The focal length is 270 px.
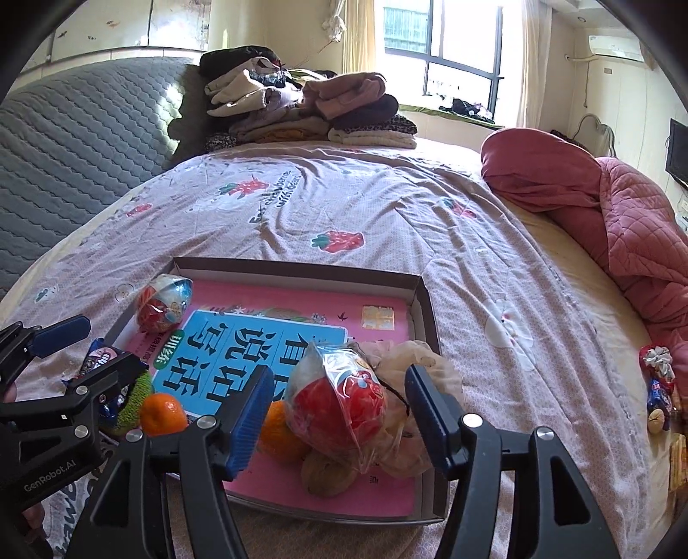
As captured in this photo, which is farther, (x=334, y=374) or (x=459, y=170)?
(x=459, y=170)

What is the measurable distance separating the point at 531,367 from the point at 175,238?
0.515 meters

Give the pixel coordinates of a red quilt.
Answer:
(602,214)

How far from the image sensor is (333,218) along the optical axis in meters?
0.417

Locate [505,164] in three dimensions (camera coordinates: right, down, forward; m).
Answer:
(0.459, -0.382, 0.558)

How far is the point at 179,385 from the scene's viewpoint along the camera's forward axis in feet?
0.616

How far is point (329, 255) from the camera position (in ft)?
1.138

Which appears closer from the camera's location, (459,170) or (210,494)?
(210,494)

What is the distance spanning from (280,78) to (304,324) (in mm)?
1408

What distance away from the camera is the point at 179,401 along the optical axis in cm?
17.7

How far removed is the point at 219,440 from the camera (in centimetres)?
6.7

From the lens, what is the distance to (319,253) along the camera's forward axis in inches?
13.76

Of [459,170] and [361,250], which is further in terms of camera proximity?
[459,170]

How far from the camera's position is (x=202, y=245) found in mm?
349

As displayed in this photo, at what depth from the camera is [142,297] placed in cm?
20.5

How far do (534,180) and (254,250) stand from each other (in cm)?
69.5

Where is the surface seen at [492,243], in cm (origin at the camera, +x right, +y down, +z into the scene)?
(25.4, -9.6, 38.4)

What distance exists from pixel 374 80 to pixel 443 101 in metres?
2.019
